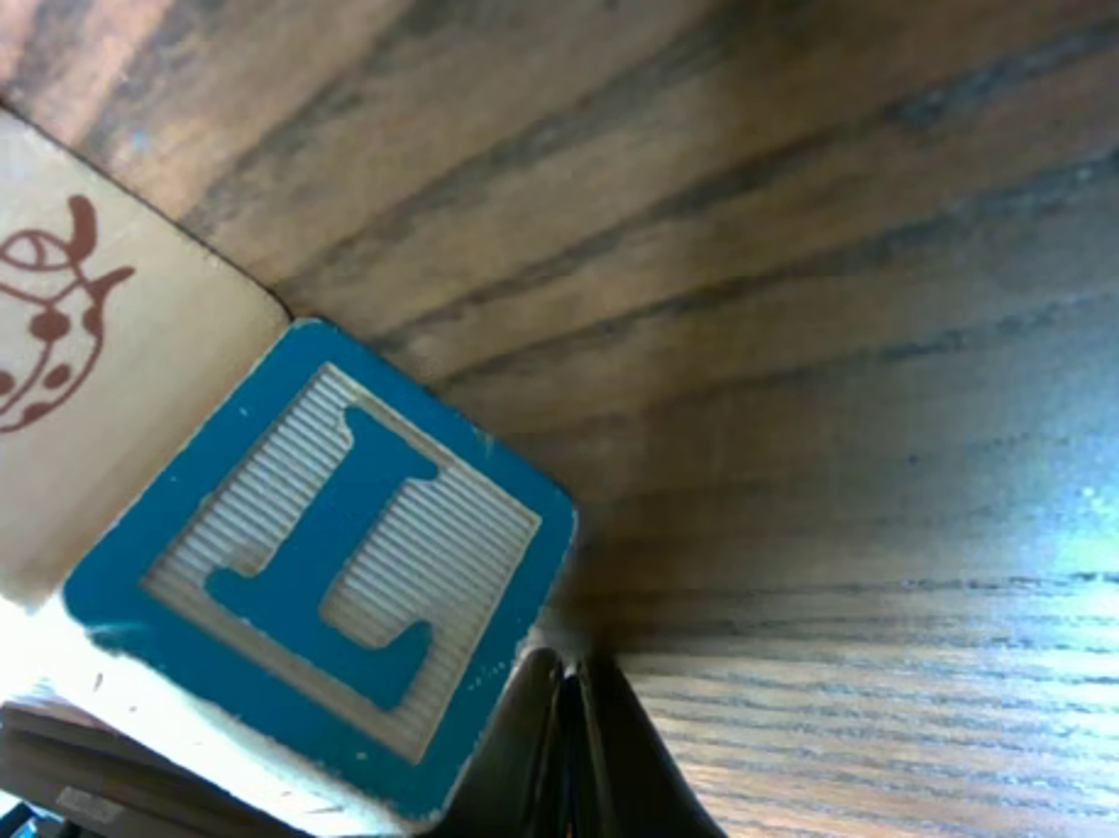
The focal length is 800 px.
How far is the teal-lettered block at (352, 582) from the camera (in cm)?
6.0
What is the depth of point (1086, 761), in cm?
6.9
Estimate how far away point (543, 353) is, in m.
0.059
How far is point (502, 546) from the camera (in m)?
0.065
